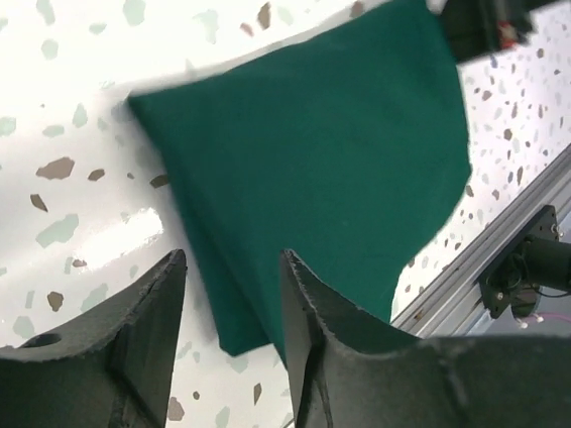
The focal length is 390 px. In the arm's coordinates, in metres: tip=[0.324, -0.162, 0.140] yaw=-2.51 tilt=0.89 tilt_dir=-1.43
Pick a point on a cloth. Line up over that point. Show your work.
Cloth: at (314, 154)
Where the gripper would land: (140, 211)
Gap right in the picture ~ 0.136 m
Gap up in the picture ~ 0.038 m
Picture right, in the arm's axes = (cos(yaw), sin(yaw)) = (cos(-2.51), sin(-2.51)) = (-0.807, -0.590)
Picture up, in the arm's axes = (-sin(yaw), cos(yaw)) = (0.590, -0.807)
Move = gap right * picture right + gap up * picture up = 0.136 * (-0.807, -0.590) + 0.038 * (0.590, -0.807) = (-0.087, -0.111) m
Goal = tip + move = (0.324, -0.162) + (-0.087, -0.111) = (0.237, -0.273) m
Distance to move = sqrt((-0.087)**2 + (-0.111)**2) = 0.141 m
Already lined up (within 0.02 m)? 0.141 >= 0.02, so no
